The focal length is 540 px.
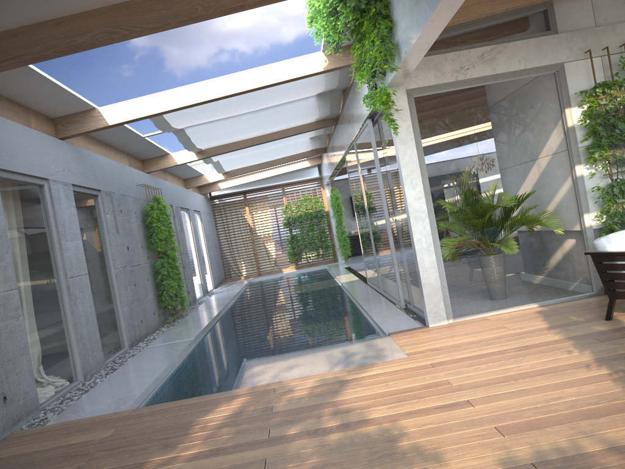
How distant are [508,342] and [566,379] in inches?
46.5

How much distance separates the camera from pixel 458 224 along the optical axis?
6104mm

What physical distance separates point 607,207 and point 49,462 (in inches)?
228

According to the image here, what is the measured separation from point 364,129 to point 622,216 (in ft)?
12.0

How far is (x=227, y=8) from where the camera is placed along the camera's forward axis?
182 inches

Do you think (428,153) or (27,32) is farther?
(428,153)

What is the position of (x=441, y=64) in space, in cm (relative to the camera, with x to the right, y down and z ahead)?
(144, -189, 603)

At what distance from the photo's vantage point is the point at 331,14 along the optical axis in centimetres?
581

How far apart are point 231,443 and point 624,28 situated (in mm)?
6029

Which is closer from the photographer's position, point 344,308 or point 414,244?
point 414,244

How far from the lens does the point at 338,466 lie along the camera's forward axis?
2987 mm

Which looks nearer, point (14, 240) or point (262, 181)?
point (14, 240)

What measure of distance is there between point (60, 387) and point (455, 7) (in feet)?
18.1

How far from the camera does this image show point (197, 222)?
16.4 m

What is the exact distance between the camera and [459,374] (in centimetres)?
419

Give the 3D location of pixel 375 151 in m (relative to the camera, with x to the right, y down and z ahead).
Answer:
(0.88, -1.17, 7.61)

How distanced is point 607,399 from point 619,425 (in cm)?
40

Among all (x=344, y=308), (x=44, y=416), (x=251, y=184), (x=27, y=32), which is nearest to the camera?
(x=27, y=32)

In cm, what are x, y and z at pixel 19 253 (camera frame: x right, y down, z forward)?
(-306, 20, 566)

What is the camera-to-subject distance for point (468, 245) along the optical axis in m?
6.11

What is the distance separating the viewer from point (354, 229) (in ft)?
69.8

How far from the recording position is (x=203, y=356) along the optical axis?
7119 millimetres

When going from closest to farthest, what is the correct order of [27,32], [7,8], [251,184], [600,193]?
1. [7,8]
2. [27,32]
3. [600,193]
4. [251,184]
